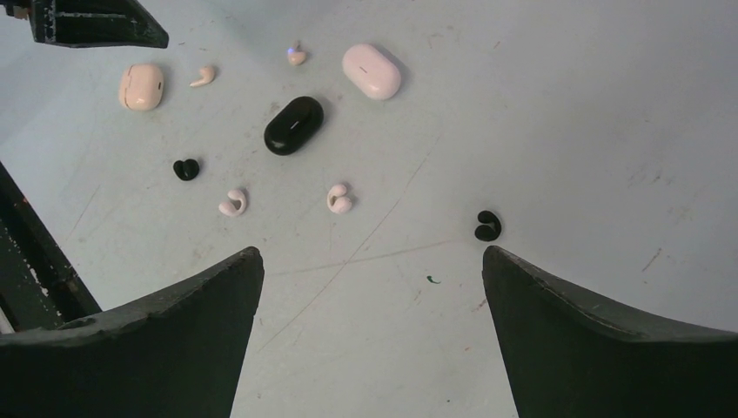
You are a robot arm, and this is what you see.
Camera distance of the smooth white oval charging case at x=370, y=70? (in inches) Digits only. 14.2
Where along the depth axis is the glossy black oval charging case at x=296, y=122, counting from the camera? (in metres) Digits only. 0.358
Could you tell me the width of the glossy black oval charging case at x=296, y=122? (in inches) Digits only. 1.5
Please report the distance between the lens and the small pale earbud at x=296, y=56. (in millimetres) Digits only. 392
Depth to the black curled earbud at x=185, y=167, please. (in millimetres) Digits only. 379
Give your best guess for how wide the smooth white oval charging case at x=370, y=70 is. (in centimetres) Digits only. 3.9
